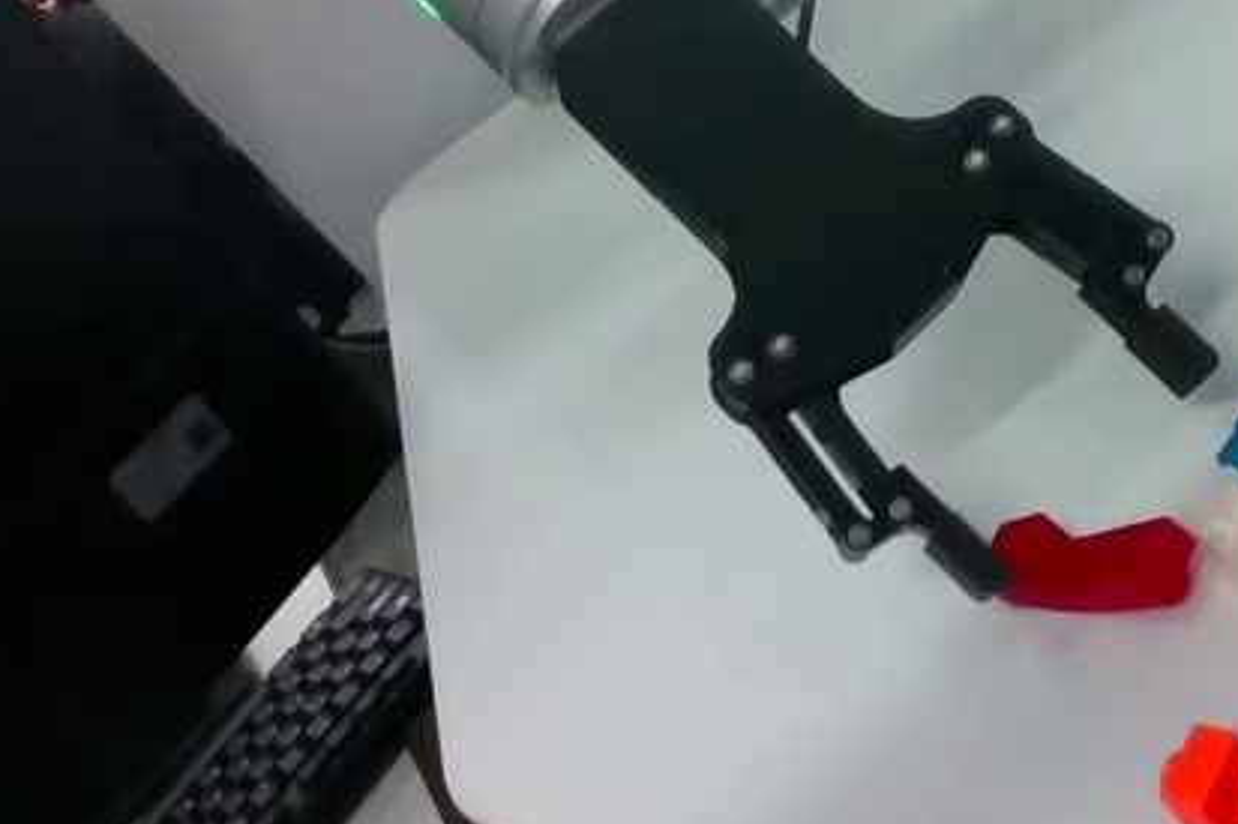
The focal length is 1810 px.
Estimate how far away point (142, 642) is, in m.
0.778
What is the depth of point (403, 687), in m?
0.836
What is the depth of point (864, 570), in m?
0.437
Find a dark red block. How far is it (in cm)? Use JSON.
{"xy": [1131, 567], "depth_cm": 37.9}
